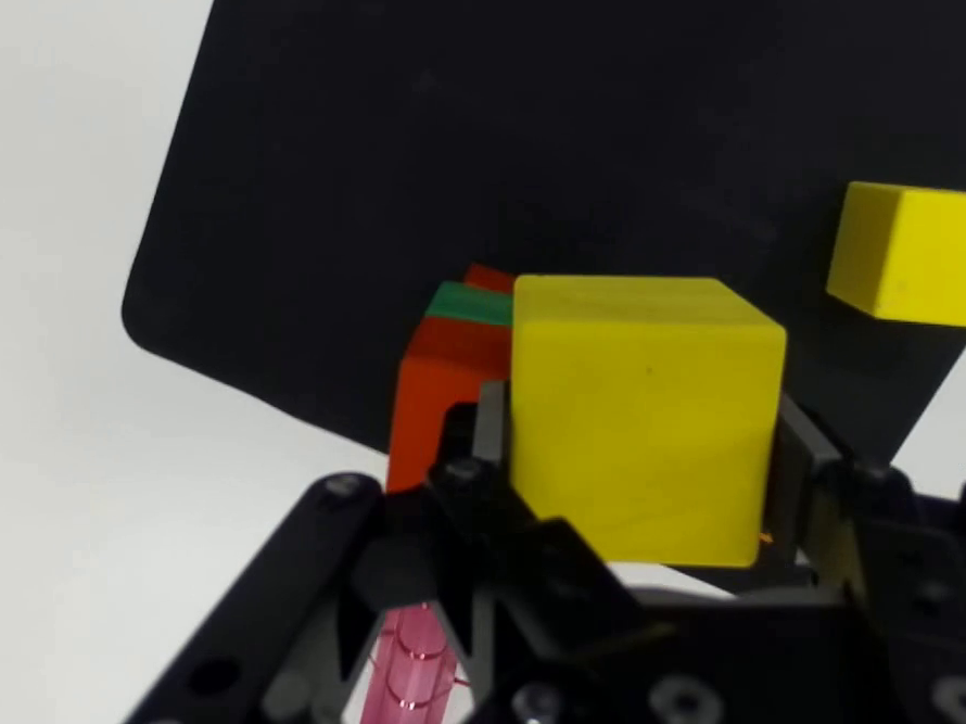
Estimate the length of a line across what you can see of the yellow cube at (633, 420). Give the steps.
Actual size ~ 5.2 cm
Edge pixels: (511, 417), (775, 424)
Size in pixels = sqrt((775 - 511)**2 + (424 - 417)**2) = 264 px
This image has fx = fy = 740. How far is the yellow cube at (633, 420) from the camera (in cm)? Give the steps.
Distance = focal length * actual size / size in pixels = 740 * 5.2 / 264 = 14.6 cm
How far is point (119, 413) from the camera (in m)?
0.376
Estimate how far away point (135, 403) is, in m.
0.374
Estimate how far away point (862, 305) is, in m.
0.301
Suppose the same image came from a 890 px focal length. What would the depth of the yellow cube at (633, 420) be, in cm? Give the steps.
Distance = focal length * actual size / size in pixels = 890 * 5.2 / 264 = 17.5 cm
